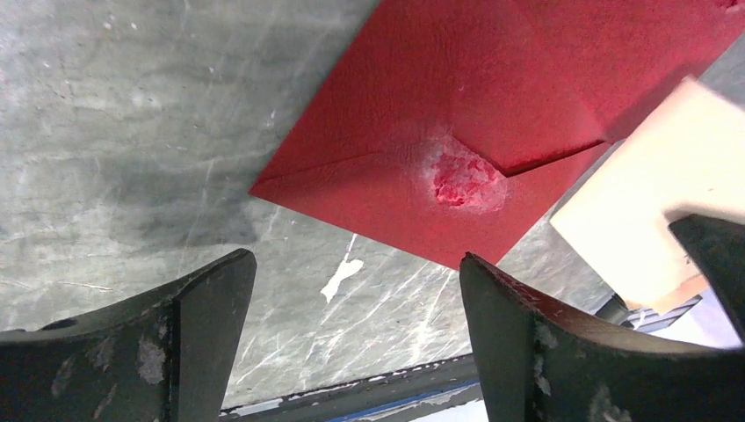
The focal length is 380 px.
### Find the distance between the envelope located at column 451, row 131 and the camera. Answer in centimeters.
15.8 centimeters

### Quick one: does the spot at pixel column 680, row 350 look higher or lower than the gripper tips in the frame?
lower

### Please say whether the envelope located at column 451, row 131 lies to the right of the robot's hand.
yes

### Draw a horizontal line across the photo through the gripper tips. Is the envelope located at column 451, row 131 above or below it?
above

